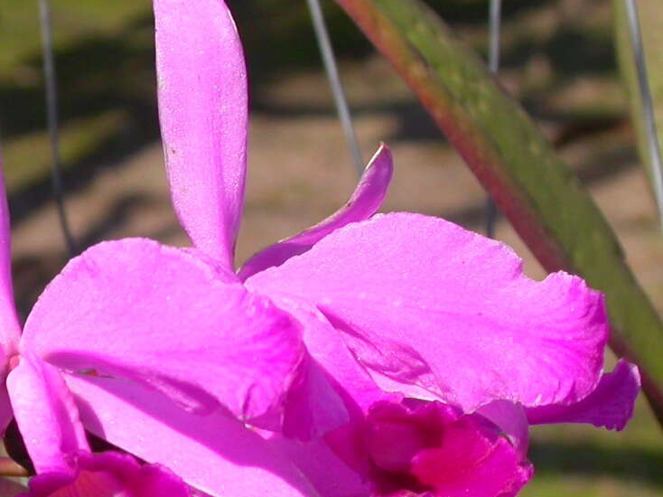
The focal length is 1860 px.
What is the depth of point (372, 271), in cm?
34.3
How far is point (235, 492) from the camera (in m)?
0.342
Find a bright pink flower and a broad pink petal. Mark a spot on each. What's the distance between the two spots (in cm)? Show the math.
Bright pink flower: pixel (366, 310), depth ≈ 34.3 cm
Broad pink petal: pixel (450, 311), depth ≈ 34.0 cm
Difference in the image plane ≈ 1.5 cm
Depth difference = 34.3 − 34.0 = 0.3 cm
Total distance = √(difference in the image plane² + depth difference²) = √(1.5² + 0.3²) = 1.5 cm
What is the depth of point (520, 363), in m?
0.337
